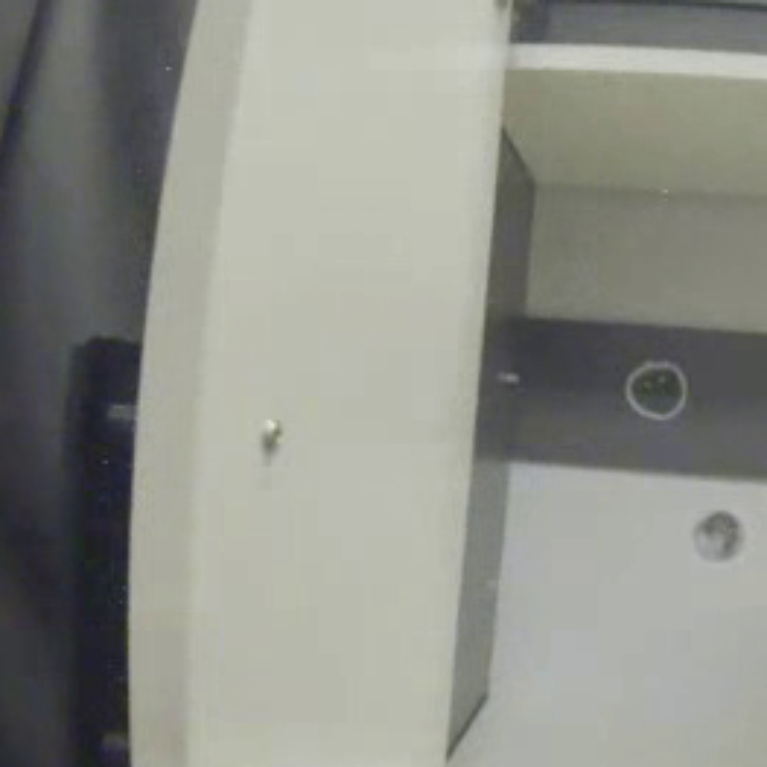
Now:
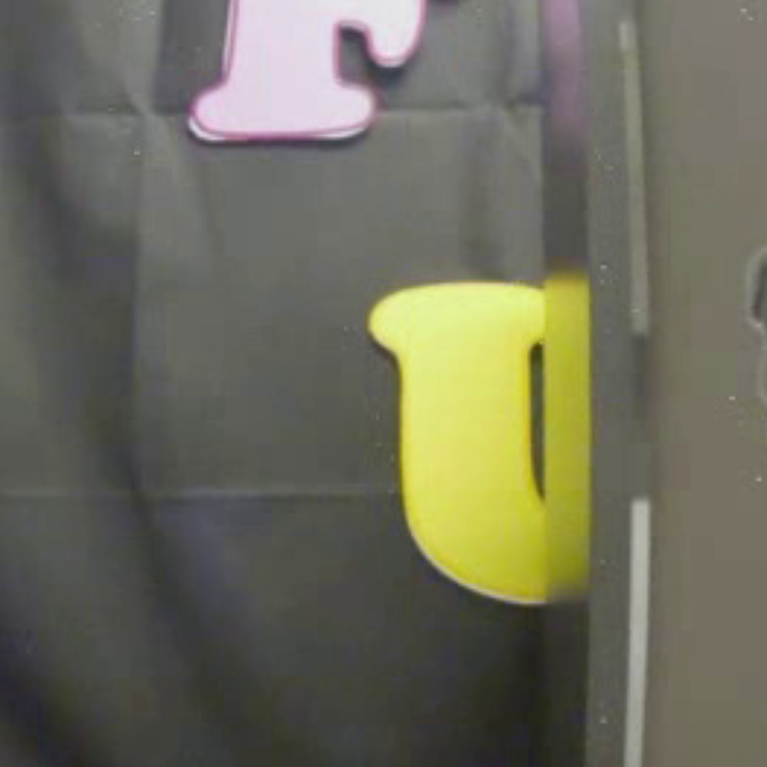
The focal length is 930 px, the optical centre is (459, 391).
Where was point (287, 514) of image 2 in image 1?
hidden
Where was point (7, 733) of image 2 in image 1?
[43, 621]
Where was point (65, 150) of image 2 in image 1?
[160, 145]
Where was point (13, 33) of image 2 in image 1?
[126, 43]
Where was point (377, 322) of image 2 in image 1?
hidden
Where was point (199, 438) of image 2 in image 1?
hidden
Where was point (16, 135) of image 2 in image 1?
[120, 128]
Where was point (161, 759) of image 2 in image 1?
hidden
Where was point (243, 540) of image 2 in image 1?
hidden
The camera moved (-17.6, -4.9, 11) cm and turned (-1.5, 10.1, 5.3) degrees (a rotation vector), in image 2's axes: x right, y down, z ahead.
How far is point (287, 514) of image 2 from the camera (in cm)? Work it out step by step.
Same point in image 1: hidden, so can't triangulate
Depth ≈ 84.2 cm
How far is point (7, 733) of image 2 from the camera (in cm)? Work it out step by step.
Same point in image 1: (43, 621)
Lens distortion: too large to triangulate
Depth ≈ 77.5 cm
